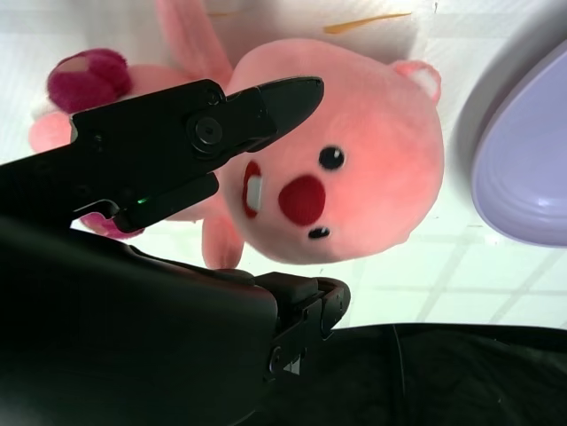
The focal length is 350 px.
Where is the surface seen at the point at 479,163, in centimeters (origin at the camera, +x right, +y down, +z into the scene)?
(13.2, -3.5, 23.6)

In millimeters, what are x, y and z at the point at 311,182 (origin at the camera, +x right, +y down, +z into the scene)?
(10, -13, 138)

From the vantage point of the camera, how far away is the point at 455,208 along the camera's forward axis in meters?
0.304

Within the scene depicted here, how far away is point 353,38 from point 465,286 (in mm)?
322

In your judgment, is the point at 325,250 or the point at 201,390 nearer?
the point at 201,390

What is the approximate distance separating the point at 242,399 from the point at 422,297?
0.392 metres

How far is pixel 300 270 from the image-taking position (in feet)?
1.214

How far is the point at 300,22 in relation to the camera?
194 mm

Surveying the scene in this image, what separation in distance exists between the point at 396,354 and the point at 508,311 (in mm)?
343

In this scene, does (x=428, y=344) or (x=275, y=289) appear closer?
(x=275, y=289)

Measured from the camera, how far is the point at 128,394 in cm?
6.1

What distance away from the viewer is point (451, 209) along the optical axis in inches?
12.01

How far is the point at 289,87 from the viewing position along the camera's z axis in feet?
0.327

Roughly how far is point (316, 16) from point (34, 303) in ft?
0.636

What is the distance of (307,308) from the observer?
0.368 feet

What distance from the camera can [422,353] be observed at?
2.432 feet

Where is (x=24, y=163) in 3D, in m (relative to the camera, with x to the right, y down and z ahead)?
(-0.046, -0.009, 0.061)

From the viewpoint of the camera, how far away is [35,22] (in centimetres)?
19.6

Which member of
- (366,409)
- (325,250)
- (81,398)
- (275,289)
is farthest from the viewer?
(366,409)

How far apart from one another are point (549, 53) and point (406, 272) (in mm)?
245

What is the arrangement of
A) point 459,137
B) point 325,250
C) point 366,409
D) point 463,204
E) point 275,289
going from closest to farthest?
point 275,289, point 325,250, point 459,137, point 463,204, point 366,409

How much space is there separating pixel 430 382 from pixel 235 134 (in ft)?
2.542
